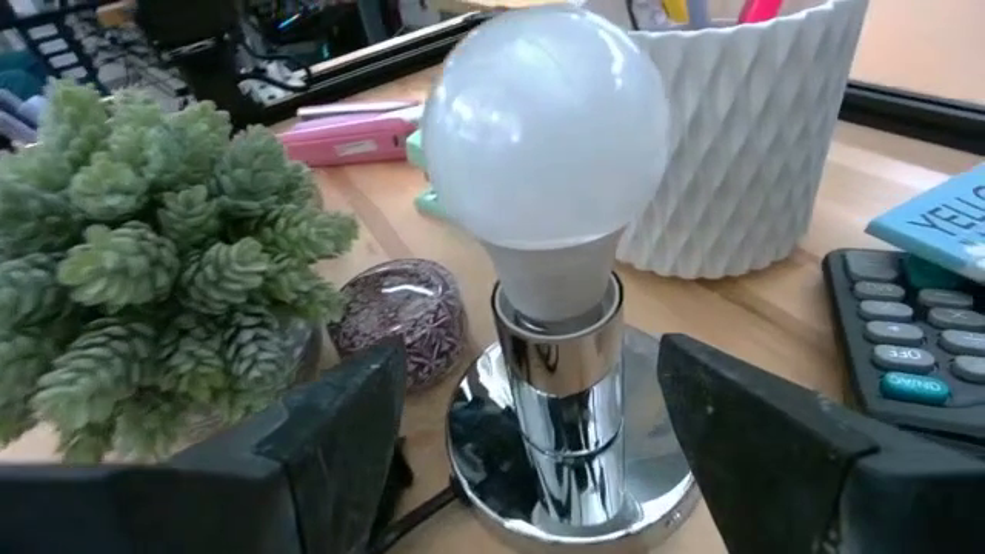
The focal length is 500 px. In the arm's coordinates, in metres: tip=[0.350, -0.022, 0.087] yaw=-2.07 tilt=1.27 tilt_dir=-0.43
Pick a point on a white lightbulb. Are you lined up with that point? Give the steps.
White lightbulb: at (548, 131)
Going straight down, the gripper lands at: (576, 515)
Offset right in the image ~ 0.009 m, after correcting for the viewing angle (in raw pixels, the point is left of the landing spot)
Offset up in the image ~ 0.012 m
Image right, in the arm's axes = (cos(yaw), sin(yaw)) = (cos(-2.07), sin(-2.07)) = (-0.479, -0.878)
Image up, in the arm's axes = (-sin(yaw), cos(yaw)) = (0.878, -0.479)
Move = offset right * image right + offset up * image up = 0.009 * (-0.479, -0.878) + 0.012 * (0.878, -0.479) = (0.006, -0.014) m
Target = tip + move = (0.350, -0.022) + (0.006, -0.014) = (0.356, -0.036) m
Length of the move = sqrt(0.006**2 + (-0.014)**2) = 0.015 m
Lined up (within 0.02 m)? 0.015 < 0.02, so yes
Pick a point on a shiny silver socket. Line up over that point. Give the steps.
Shiny silver socket: at (557, 362)
Going straight down, the gripper lands at: (576, 515)
Offset right in the image ~ 0.003 m
Offset up in the image ~ 0.011 m
Image right, in the arm's axes = (cos(yaw), sin(yaw)) = (cos(-2.07), sin(-2.07)) = (-0.479, -0.878)
Image up, in the arm's axes = (-sin(yaw), cos(yaw)) = (0.878, -0.479)
Move = offset right * image right + offset up * image up = 0.003 * (-0.479, -0.878) + 0.011 * (0.878, -0.479) = (0.008, -0.008) m
Target = tip + move = (0.350, -0.022) + (0.008, -0.008) = (0.358, -0.030) m
Length of the move = sqrt(0.008**2 + (-0.008)**2) = 0.011 m
Already lined up (within 0.02 m)? 0.011 < 0.02, so yes
